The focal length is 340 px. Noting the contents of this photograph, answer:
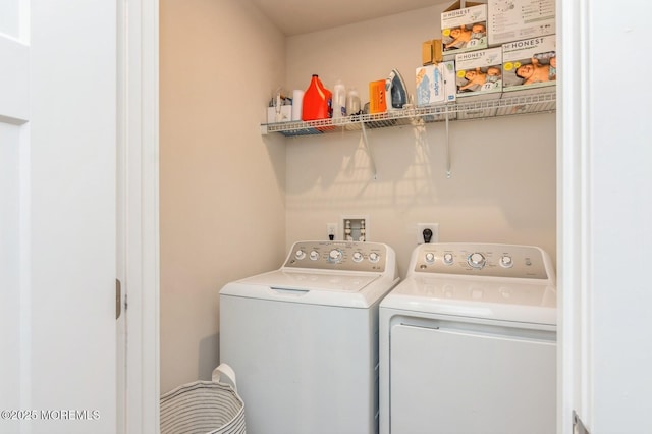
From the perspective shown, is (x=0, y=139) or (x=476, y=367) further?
(x=476, y=367)

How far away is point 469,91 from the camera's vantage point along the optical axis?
1.50 metres

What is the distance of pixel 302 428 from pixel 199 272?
773mm

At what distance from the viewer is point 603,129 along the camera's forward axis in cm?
38

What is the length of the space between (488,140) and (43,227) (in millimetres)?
1923

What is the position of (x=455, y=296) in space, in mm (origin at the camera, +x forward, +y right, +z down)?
(1237, 477, 294)

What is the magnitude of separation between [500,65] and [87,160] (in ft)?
5.03

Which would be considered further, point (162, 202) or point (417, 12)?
point (417, 12)

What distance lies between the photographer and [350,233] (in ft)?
6.93

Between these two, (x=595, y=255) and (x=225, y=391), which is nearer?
(x=595, y=255)

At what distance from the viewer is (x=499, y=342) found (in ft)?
3.60

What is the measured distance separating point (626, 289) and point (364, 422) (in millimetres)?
1120

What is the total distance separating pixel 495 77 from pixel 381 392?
4.50 ft

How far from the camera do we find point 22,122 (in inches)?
19.6

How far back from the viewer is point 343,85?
80.9 inches

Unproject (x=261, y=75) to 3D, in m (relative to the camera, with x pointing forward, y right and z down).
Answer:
(1.99, -0.38, -0.83)

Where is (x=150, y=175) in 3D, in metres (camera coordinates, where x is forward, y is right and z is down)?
(0.74, -0.39, -0.09)

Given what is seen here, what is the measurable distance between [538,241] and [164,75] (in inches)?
75.4

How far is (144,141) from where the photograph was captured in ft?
2.38

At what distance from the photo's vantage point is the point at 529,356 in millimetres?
1066

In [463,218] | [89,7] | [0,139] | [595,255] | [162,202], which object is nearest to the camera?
[595,255]

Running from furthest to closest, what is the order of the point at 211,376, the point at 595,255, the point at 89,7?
the point at 211,376 → the point at 89,7 → the point at 595,255

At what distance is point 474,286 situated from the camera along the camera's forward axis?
1.41m
